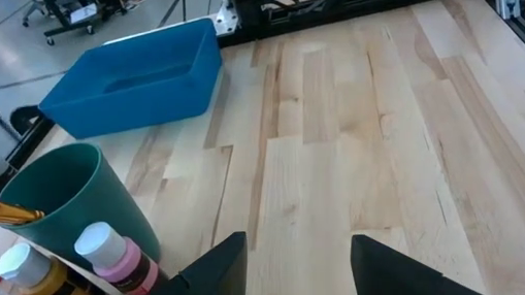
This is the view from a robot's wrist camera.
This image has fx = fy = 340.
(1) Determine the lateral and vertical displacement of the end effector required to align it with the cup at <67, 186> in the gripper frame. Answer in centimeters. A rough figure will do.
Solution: To center the cup at <67, 186> on the tool axis, the gripper moves 19cm to the left and 4cm down.
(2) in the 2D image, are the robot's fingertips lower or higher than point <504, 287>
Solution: In the 2D image, the robot's fingertips appear higher than point <504, 287>.
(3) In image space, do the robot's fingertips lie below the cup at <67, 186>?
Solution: Yes.
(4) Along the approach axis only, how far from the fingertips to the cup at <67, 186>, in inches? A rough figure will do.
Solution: Looks like 7in.
